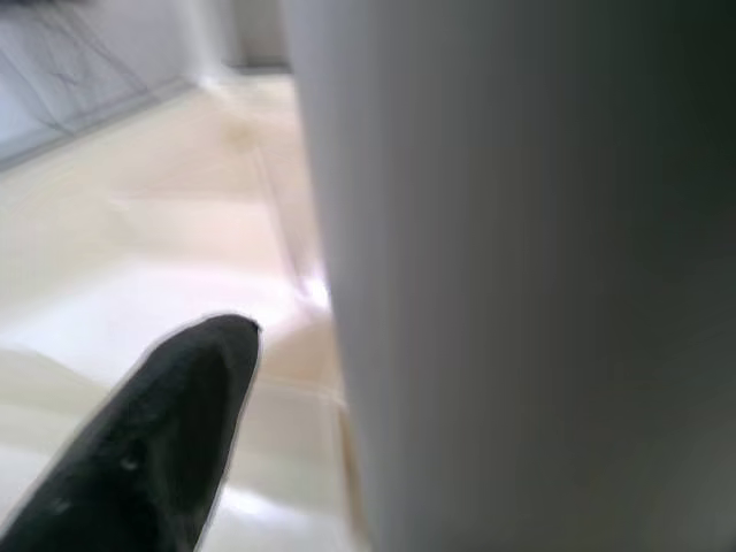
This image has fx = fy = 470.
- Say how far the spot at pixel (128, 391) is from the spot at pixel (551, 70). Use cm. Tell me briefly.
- Going straight from the spot at pixel (128, 391) to the spot at pixel (551, 70) covers 6.7 centimeters.
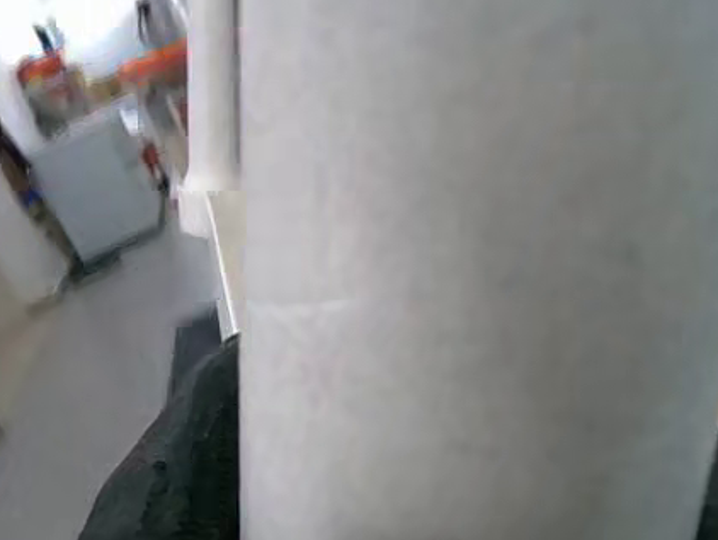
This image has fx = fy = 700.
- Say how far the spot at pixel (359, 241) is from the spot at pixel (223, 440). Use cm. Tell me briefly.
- Going straight from the spot at pixel (359, 241) to the spot at pixel (223, 440) covers 2.8 centimeters.
